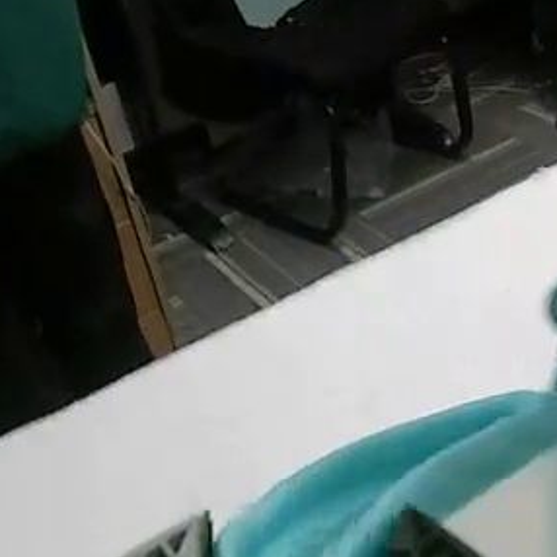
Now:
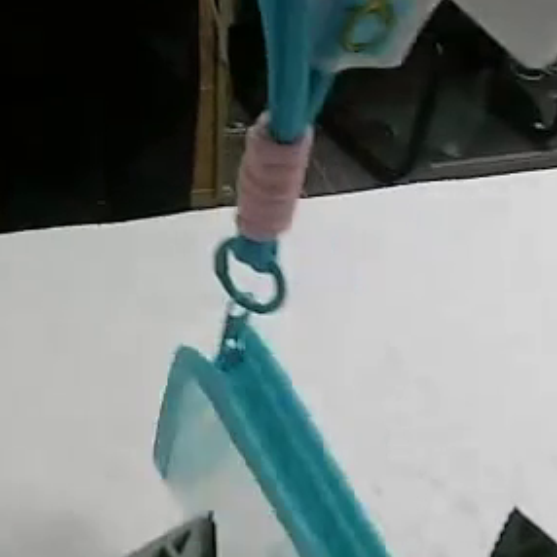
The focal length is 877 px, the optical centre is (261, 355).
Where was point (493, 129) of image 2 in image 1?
[407, 158]
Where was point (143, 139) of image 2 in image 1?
[79, 292]
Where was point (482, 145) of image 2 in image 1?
[401, 176]
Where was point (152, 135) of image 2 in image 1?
[87, 286]
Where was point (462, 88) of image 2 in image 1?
[365, 131]
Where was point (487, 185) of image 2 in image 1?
[405, 253]
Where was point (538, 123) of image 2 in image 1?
[447, 139]
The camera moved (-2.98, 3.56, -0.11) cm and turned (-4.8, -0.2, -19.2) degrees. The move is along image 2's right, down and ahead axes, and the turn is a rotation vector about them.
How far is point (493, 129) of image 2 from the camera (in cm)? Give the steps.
Match in image 1: (407, 158)
Lens distortion: small
Corrected for the turn = (407, 158) rotated by (4.8, 0.2, 19.2) degrees = (483, 142)
Shift in y = 142 − 129 = 13 px
Pixels from centre = 142 − 355 = -213 px
Depth = (focal length × move down − pixels from centre × move ahead) ÷ shift = (877 × 3.56 − (-213) × (-0.11)) ÷ 13 = (3122.12 − 23.43) ÷ 13 = 3098.69 ÷ 13 = 238.4 cm
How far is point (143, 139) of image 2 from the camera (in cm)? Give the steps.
Match in image 1: (79, 292)
Lens distortion: small
Corrected for the turn = (79, 292) rotated by (4.8, 0.2, 19.2) degrees = (123, 162)
Shift in y = 162 − 139 = 23 px
Pixels from centre = 162 − 355 = -193 px
Depth = (focal length × move down − pixels from centre × move ahead) ÷ shift = (877 × 3.56 − (-193) × (-0.11)) ÷ 23 = (3122.12 − 21.23) ÷ 23 = 3100.89 ÷ 23 = 134.8 cm
